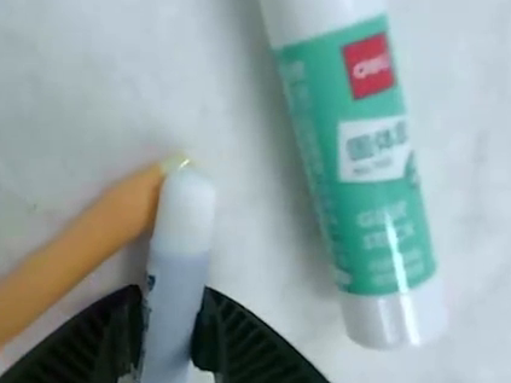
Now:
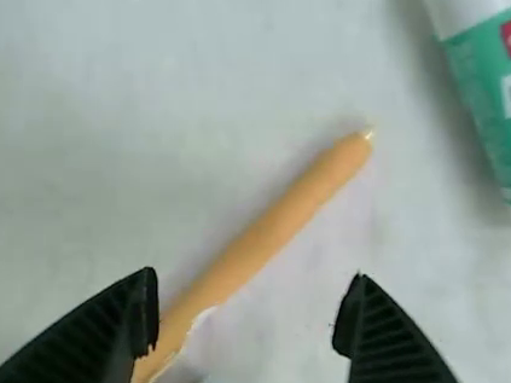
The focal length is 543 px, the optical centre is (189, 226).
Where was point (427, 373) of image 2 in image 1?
on the gripper
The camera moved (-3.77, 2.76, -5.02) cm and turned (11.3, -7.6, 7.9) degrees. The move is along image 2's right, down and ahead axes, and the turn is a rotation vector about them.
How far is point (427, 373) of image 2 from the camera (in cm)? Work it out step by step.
Same point in image 1: it moves with the camera, so can't triangulate
Estimated depth ≈ 9.5 cm
